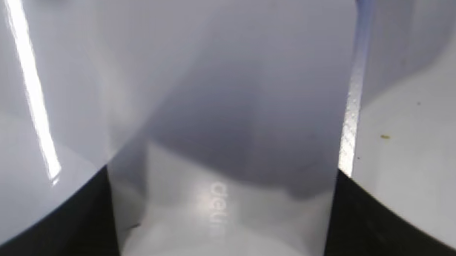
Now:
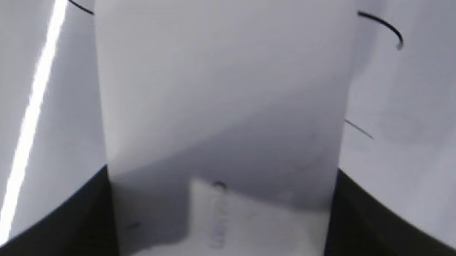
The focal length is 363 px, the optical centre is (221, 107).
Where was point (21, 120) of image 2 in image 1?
out of view
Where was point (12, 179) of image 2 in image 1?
out of view
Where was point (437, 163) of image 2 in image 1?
out of view
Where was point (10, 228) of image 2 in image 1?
out of view
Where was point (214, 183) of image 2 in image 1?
moved
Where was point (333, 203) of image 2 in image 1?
on the gripper
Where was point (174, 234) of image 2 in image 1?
moved
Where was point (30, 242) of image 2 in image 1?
on the gripper
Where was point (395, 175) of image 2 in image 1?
out of view
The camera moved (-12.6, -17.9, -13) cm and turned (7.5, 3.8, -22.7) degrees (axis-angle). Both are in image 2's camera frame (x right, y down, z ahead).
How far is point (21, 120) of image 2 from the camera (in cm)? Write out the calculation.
Match in image 1: out of view, so can't triangulate
Depth ≈ 24.6 cm
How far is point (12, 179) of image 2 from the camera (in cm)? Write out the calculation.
Match in image 1: out of view, so can't triangulate
Depth ≈ 25.9 cm
